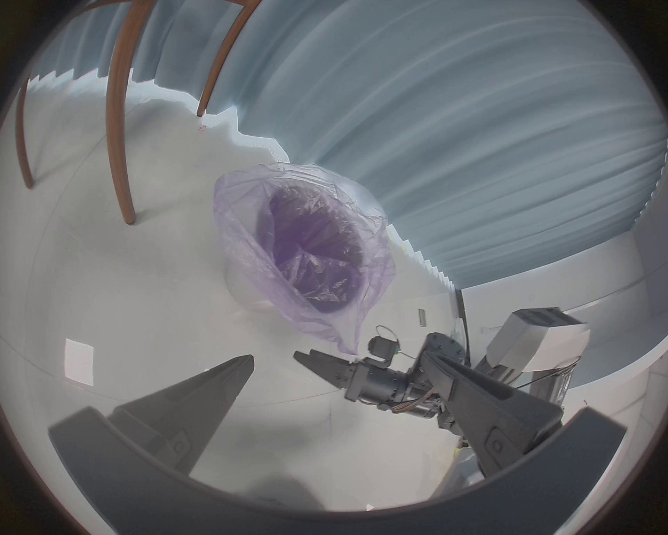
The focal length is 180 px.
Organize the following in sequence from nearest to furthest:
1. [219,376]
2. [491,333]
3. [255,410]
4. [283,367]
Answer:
[219,376] < [255,410] < [283,367] < [491,333]

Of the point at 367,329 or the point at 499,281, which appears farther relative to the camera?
the point at 499,281

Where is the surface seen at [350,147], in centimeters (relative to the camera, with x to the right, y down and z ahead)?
(5.8, -42.3, 56.0)

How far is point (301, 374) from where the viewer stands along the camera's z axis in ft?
1.41

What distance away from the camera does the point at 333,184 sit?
12.32 inches

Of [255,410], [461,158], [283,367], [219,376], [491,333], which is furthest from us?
[491,333]

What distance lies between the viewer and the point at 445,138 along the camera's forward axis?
47.9 centimetres

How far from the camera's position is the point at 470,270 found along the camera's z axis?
55.94 inches

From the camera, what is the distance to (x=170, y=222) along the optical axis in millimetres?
310

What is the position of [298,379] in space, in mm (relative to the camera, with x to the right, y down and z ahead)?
(-91, 290, 420)

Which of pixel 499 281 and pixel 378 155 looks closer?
pixel 378 155

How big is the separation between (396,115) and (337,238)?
45.4 cm

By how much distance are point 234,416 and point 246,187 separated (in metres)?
0.43

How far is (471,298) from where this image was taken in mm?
1847

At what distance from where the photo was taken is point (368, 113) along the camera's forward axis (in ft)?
1.48

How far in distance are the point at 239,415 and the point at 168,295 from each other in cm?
29.1

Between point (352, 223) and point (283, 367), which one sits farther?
point (283, 367)

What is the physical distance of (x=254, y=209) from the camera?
0.682 ft

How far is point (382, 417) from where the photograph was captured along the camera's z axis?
59.2 cm

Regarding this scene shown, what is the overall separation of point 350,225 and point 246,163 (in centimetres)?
41.9

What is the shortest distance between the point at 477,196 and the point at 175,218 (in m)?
1.10

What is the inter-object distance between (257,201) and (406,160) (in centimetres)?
62.9

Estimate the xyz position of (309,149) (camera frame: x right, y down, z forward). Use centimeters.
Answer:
(-7.6, -38.2, 51.4)
